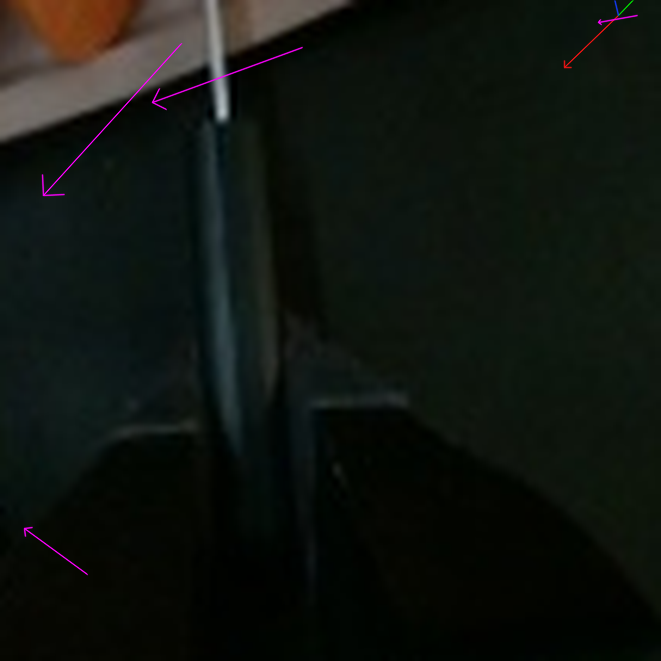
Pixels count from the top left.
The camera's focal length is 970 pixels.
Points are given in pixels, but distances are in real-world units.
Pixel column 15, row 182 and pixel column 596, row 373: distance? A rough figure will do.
Just about 107 millimeters.
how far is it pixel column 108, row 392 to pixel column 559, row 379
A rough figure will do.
Just about 79 millimeters.
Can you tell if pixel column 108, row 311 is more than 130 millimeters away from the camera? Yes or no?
yes
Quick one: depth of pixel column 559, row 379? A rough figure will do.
Pixel column 559, row 379 sits about 177 millimeters away.
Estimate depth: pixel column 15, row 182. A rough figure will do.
Around 169 millimeters.
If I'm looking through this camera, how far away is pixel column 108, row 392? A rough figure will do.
Roughly 165 millimeters.
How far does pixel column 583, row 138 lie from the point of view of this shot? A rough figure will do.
Pixel column 583, row 138 sits about 184 millimeters away.
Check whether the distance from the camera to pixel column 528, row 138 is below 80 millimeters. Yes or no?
no
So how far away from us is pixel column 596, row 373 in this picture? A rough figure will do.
I'd estimate 178 millimeters.
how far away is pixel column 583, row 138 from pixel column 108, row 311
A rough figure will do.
Looks like 91 millimeters.
